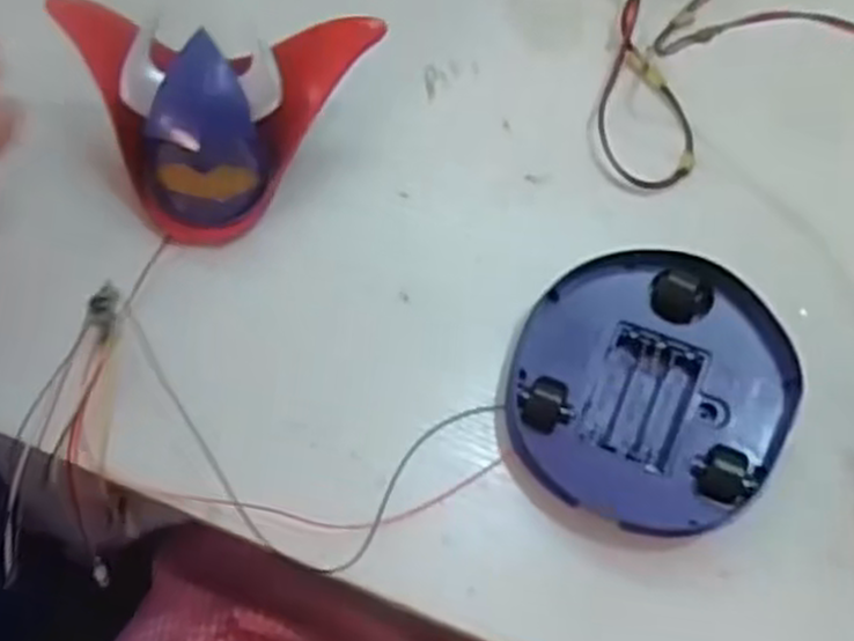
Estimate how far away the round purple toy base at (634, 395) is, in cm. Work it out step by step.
Endpoints: (504, 393), (802, 393)
True size: about 12.0 cm
Apparent size = 802 - 504 = 298 px
Focal length: about 910 px
Depth = focal length * true size / apparent size = 910 * 12.0 / 298 = 36.6 cm
